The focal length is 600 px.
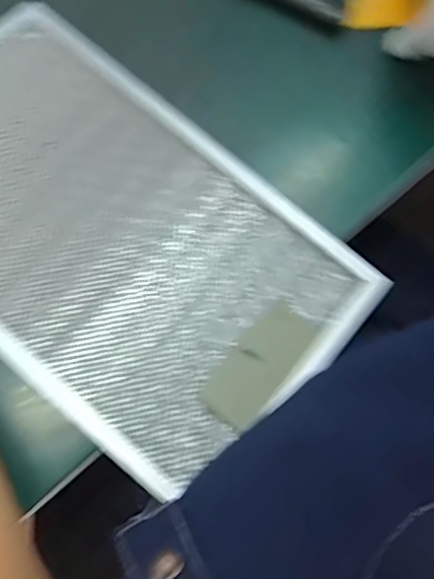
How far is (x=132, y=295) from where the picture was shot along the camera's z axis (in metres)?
0.404

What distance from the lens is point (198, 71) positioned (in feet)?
1.713

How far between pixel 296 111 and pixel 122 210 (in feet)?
0.632

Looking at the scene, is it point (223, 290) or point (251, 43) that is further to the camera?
point (251, 43)

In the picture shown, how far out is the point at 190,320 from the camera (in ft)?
1.319

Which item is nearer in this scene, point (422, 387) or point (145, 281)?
point (422, 387)

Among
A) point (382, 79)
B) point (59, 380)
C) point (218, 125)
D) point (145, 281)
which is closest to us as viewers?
point (59, 380)

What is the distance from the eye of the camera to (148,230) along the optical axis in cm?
41.7

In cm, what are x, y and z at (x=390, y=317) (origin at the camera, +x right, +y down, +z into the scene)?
(14.8, 2.4, 53.0)

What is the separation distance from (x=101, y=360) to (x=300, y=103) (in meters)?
0.280

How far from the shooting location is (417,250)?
0.536 meters

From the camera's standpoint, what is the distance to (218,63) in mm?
515

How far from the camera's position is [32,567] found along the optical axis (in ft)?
0.984

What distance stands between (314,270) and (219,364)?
94 millimetres

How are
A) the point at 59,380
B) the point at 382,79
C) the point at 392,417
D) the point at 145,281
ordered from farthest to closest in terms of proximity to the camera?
the point at 382,79 > the point at 145,281 > the point at 59,380 > the point at 392,417

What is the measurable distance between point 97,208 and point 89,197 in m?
0.010

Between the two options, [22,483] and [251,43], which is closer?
[22,483]

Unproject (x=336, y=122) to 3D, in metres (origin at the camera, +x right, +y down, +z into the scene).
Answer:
(0.099, -0.141, 0.508)

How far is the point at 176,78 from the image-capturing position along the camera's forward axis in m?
0.529

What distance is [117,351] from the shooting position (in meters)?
0.390

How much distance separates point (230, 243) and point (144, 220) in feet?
0.205

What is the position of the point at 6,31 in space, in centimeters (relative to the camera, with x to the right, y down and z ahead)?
(-16.0, -19.7, 44.0)

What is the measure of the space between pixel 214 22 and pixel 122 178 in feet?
0.572
